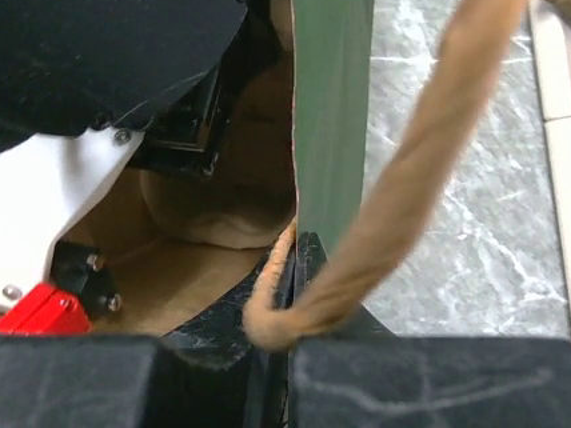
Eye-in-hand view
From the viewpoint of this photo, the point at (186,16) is 0.085 meters away.
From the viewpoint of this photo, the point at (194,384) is 0.045 meters away.
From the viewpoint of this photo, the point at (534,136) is 0.464 meters away.
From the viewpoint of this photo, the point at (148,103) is 0.094 meters away.
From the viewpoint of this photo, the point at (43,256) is 0.165 meters away.
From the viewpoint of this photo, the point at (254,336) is 0.080 meters away.
